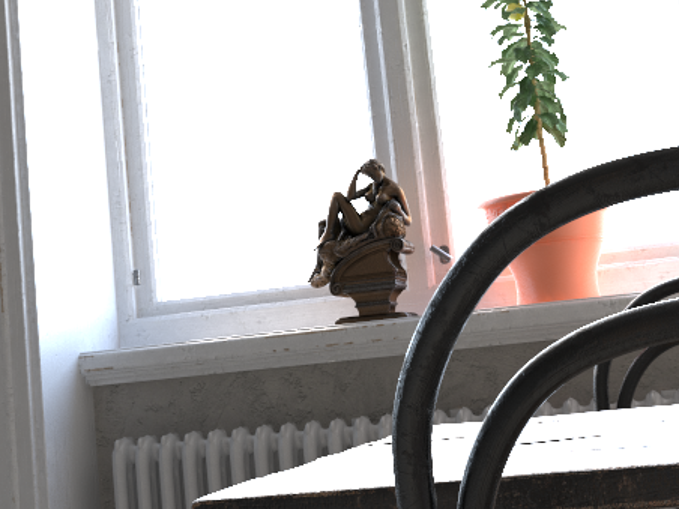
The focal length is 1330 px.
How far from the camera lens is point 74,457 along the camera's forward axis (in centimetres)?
266

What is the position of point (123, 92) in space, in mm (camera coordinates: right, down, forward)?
(-489, -367, 2989)

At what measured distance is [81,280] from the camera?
2.78 m

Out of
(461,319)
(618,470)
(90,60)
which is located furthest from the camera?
(90,60)

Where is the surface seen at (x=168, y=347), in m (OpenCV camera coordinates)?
(-0.34, 0.18, 2.67)

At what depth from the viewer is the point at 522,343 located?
2.54 meters

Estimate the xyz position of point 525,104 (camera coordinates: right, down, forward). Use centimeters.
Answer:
(36, -29, 257)

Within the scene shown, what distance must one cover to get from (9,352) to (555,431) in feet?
4.58

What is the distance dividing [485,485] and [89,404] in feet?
6.72

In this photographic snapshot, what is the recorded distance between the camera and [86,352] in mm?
2729

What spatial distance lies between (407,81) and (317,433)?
0.76 metres

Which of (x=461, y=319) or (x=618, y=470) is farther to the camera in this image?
(x=618, y=470)

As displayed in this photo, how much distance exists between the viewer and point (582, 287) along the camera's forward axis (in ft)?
8.23

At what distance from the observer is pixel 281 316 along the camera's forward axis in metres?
2.83

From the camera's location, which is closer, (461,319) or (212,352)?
(461,319)

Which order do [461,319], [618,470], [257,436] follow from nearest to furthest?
[461,319] → [618,470] → [257,436]

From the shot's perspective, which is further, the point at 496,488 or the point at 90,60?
the point at 90,60

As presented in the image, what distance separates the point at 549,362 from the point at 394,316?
183 centimetres

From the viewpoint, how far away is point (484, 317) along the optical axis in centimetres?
251

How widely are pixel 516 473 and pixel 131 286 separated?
6.65ft

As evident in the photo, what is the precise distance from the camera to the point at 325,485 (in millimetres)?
1058

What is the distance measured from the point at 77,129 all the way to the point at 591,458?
1.97 metres

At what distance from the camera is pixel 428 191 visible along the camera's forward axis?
9.15 ft
